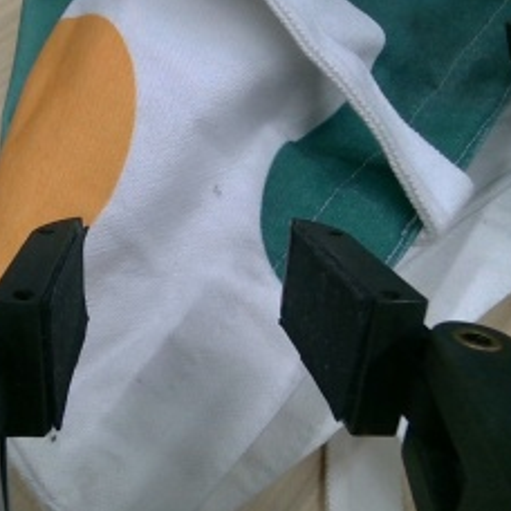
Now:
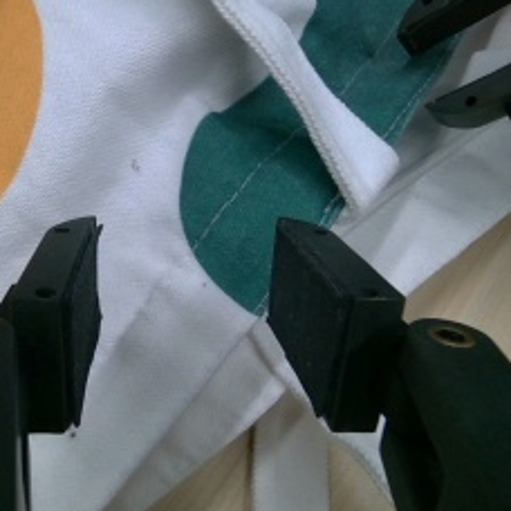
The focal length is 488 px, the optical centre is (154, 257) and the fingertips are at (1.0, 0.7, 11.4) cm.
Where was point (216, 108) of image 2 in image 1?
[292, 137]
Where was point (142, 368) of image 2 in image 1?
[229, 378]
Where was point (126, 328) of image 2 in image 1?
[213, 340]
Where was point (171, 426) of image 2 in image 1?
[258, 436]
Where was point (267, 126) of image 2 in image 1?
[340, 154]
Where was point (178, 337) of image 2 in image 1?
[261, 349]
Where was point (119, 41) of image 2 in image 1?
[206, 77]
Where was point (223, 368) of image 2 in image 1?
[304, 381]
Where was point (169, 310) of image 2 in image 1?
[252, 324]
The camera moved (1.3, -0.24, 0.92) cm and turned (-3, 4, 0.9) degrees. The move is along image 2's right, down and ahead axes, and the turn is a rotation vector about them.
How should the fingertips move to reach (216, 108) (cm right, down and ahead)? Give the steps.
Same point in image 1: (292, 137)
Lens distortion: small
Without the rotation = (292, 137) rotated by (3, -4, -0.9) degrees = (255, 110)
Parallax in x = 255 − 216 = 39 px
Pixels from centre = 255 − 154 = 101 px
Depth = (focal length × move right − pixels from centre × move ahead) / parallax = (488 × 1.3 − 101 × 0.92) / 39 = (634.4 − 92.92) / 39 = 541.48 / 39 = 13.9 cm
Right of the camera = (x − centre x) × depth / focal length = (216 − 154) × 13.9 / 488 = 1.8 cm
Down from the camera = (y − centre y) × depth / focal length = (108 − 257) × 13.9 / 488 = -4.2 cm
From the fingertips = (right, down, depth) − fingertips = (1.8, -4.2, 13.9) − (1.0, 0.7, 11.4) = (0.8, -4.9, 2.5) cm
Between the fingers? no
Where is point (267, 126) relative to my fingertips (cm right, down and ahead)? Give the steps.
Same point in image 1: (340, 154)
Lens distortion: small
Without the rotation = (340, 154) rotated by (3, -4, -0.9) degrees = (302, 127)
Parallax in x = 302 − 267 = 35 px
Pixels from centre = 302 − 154 = 148 px
Depth = (focal length × move right − pixels from centre × move ahead) / parallax = (488 × 1.3 − 148 × 0.92) / 35 = (634.4 − 136.16) / 35 = 498.24 / 35 = 14.2 cm
Right of the camera = (x − centre x) × depth / focal length = (267 − 154) × 14.2 / 488 = 3.3 cm
Down from the camera = (y − centre y) × depth / focal length = (126 − 257) × 14.2 / 488 = -3.8 cm
From the fingertips = (right, down, depth) − fingertips = (3.3, -3.8, 14.2) − (1.0, 0.7, 11.4) = (2.3, -4.5, 2.8) cm
Between the fingers? no
